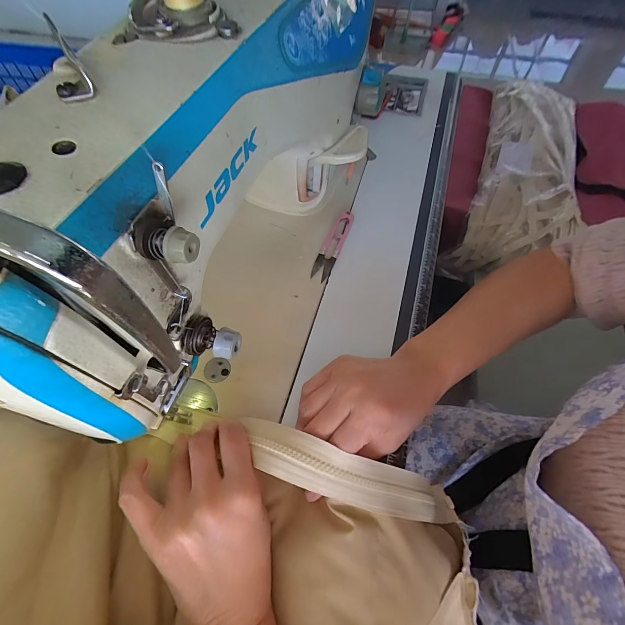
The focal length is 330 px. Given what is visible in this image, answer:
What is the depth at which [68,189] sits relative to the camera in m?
0.121

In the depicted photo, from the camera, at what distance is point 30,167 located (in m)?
0.123

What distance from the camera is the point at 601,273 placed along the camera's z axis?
0.283m

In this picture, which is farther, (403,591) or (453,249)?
(453,249)

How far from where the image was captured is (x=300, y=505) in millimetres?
240

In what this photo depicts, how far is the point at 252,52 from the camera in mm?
189

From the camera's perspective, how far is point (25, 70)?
1.529m

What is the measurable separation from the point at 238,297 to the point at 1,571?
24.6 cm

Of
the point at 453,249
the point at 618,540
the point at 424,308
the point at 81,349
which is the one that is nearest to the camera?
the point at 81,349

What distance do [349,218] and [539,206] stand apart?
1.469ft

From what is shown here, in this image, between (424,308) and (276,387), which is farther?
(424,308)

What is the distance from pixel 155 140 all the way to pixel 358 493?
0.237 meters

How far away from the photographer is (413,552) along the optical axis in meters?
0.237

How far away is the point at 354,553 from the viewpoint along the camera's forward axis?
0.713ft

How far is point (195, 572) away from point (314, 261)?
0.929 ft

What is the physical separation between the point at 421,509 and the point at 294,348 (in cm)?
17.1

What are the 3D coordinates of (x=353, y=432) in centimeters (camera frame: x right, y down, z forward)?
(2.7, 8.1, 22.4)

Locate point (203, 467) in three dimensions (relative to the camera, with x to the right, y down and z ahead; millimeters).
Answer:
(-72, 102, 219)

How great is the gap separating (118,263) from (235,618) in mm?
206

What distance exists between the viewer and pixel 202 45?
6.96 inches

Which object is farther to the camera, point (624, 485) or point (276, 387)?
point (276, 387)

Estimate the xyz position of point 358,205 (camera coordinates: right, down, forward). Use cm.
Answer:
(5.8, -13.5, 41.7)

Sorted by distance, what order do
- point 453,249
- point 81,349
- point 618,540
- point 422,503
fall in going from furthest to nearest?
point 453,249 → point 422,503 → point 618,540 → point 81,349
